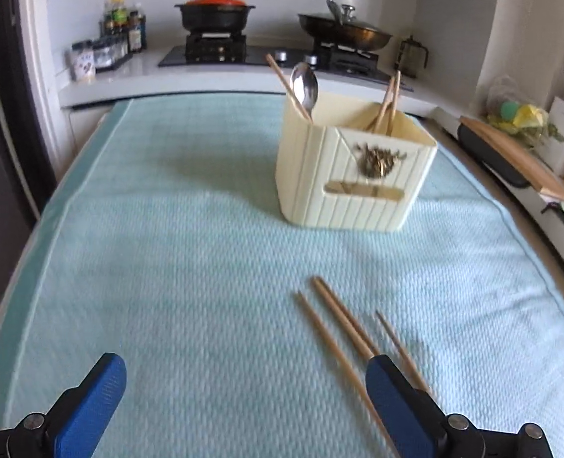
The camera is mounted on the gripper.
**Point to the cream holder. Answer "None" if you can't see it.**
(351,176)

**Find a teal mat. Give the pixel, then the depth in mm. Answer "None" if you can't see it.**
(172,266), 283 mm

